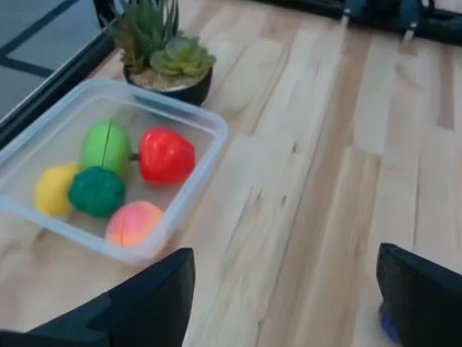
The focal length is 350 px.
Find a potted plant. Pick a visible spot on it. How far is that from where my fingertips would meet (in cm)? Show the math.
Where the fingertips would meet: at (284, 262), depth ≈ 11.0 cm
Potted plant: at (167, 59), depth ≈ 38.9 cm
Forward = object depth - fingertip depth = 38.9 - 11.0 = 27.9 cm
Right of the fingertips ≈ -10.3 cm
Down from the fingertips ≈ -17.4 cm
Straight-line distance = √(forward² + right² + down²) = √(27.9² + (-10.3)² + (-17.4)²) = 34.5 cm
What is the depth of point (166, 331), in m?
0.083
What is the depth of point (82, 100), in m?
0.365
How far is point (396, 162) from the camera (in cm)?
42.2
